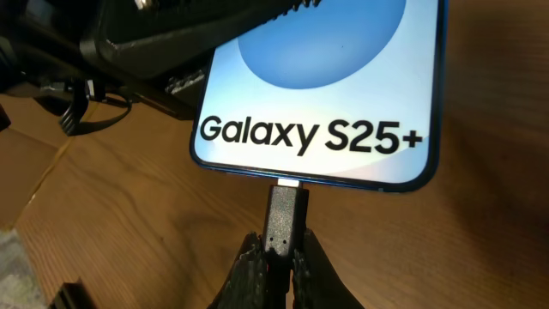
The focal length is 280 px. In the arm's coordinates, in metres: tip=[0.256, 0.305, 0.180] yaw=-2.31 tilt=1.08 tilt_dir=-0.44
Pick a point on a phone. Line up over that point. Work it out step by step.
Phone: pixel (319, 110)
Going straight down, the gripper lands at: (378, 302)
Gap right in the image ≈ 0.029 m (measured parallel to the ground, though from here the point appears left of the landing spot)
Gap up in the image ≈ 0.032 m
Image right, in the arm's axes = (cos(yaw), sin(yaw)) = (cos(-2.31), sin(-2.31)) = (-0.674, -0.739)
Image up, in the arm's axes = (-sin(yaw), cos(yaw)) = (0.739, -0.674)
Move = gap right × image right + gap up × image up = 0.029 × (-0.674, -0.739) + 0.032 × (0.739, -0.674) = (0.004, -0.043) m
New position = tip + move = (0.256, 0.305) + (0.004, -0.043) = (0.260, 0.262) m
Distance to move = √(0.004² + (-0.043)²) = 0.043 m
Lined up before the move (within 0.02 m)? 0.043 ≥ 0.02, so no
